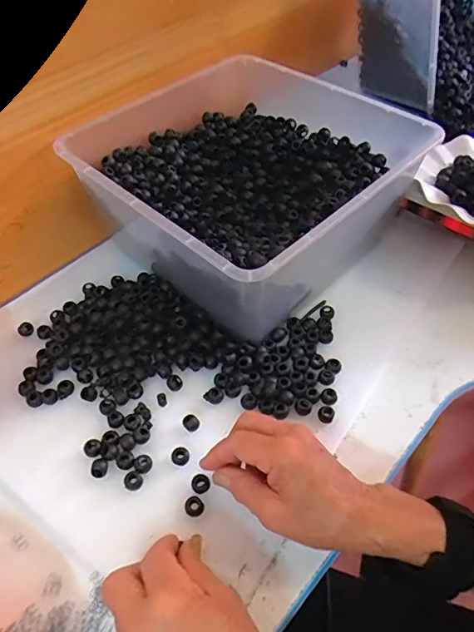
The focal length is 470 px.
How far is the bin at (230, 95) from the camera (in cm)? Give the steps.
Edge pixels: (212, 317), (436, 123)
Actual span ~ 33.0 cm
Apparent span = sqrt((436 - 212)**2 + (317 - 123)**2) = 296 px
Depth = focal length * actual span / apparent span = 470 * 33.0 / 296 = 52.4 cm
